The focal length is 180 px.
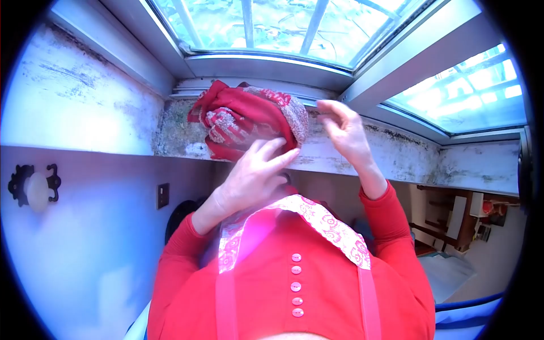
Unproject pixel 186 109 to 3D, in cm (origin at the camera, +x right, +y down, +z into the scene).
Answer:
(-17.9, -13.7, 35.3)

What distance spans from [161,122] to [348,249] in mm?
444

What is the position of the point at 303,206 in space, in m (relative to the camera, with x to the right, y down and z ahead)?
(0.059, 0.058, 0.266)

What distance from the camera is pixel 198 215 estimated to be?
0.287 m

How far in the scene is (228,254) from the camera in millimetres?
217

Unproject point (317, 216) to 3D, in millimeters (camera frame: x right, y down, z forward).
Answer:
(83, 75, 261)

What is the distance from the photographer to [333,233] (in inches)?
8.99

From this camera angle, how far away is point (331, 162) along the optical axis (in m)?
0.373

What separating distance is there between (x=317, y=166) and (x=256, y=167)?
0.550 ft

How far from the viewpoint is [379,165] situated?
14.84 inches

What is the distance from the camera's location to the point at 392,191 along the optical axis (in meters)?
0.255

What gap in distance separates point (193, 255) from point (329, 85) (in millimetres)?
446

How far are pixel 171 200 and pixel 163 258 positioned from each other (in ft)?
1.314

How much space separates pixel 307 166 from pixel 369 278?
259mm

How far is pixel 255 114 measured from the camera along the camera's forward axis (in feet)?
0.962

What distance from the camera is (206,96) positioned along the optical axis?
1.003ft

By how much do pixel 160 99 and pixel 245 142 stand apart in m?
0.229

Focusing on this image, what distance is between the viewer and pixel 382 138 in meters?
0.371
